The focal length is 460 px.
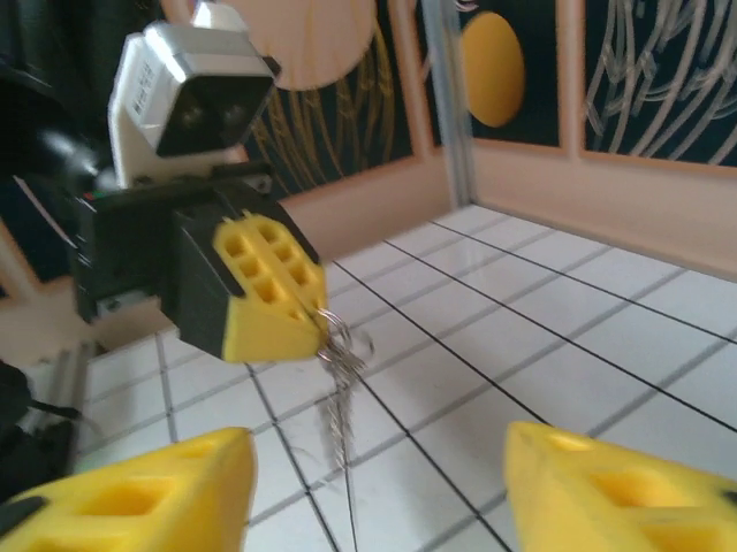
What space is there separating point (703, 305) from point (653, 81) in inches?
10.76

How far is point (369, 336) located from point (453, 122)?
1.649ft

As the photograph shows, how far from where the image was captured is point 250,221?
0.196 m

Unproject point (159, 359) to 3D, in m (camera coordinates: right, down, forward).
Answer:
(-0.288, 0.109, 0.625)

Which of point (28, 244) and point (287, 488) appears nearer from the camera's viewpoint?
point (287, 488)

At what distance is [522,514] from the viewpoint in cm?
8.3

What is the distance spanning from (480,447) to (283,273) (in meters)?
0.275

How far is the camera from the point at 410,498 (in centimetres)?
35.6

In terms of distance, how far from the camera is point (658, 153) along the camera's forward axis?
1.860 ft

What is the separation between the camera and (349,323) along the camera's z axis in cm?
59.9

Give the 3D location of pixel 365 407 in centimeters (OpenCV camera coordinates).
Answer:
(-0.3, 12.7, 45.6)

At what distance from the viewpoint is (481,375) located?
46.0cm

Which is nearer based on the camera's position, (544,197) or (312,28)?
(312,28)

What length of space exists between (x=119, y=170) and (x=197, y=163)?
0.111 ft

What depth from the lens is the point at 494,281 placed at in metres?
0.613

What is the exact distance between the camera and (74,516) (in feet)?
0.198

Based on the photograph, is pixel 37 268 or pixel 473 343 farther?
pixel 37 268
